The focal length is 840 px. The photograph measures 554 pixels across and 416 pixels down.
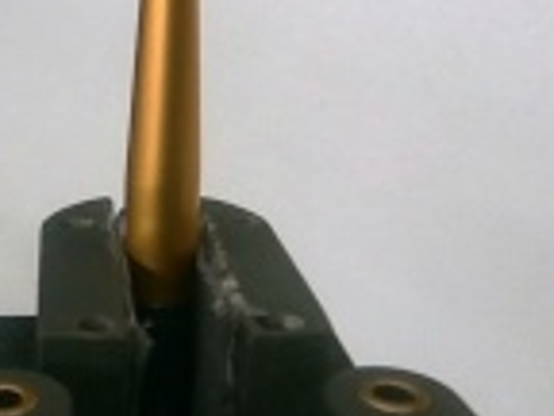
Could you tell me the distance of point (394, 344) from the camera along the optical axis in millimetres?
250

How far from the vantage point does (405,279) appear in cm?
26.3

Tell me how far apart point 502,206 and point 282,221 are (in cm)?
6.9

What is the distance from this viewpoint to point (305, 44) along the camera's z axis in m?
0.350

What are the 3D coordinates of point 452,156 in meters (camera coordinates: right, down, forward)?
(0.053, -0.016, 0.289)

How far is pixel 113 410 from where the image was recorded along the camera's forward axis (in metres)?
0.079

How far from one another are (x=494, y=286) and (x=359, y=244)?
4.4 cm

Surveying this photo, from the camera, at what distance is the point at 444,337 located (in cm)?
24.7

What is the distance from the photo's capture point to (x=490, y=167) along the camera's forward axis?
0.280 meters

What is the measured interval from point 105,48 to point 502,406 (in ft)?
0.834

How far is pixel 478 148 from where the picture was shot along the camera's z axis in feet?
0.941

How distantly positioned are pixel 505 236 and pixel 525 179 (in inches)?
0.83

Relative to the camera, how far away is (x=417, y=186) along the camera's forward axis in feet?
0.935

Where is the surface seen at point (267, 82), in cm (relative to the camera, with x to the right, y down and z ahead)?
(-0.5, -4.9, 34.3)

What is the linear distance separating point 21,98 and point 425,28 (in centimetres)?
18.9

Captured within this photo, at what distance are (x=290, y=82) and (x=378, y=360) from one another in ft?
0.421

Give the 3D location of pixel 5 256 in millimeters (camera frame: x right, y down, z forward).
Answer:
(-112, 19, 333)

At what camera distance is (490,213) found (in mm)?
269
